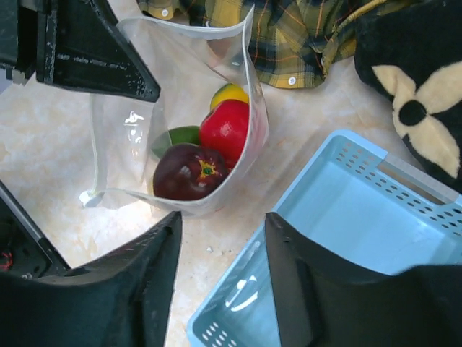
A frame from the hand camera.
(1) Which half of the frame is the worse place to drop a tool that must not touch the part of the light-blue basket at (388, 224), right or left?
Solution: Right
(2) Splitting the image down the middle, would the left piece hold more or less of the light-blue basket at (388, 224) than the right piece?
Solution: Less
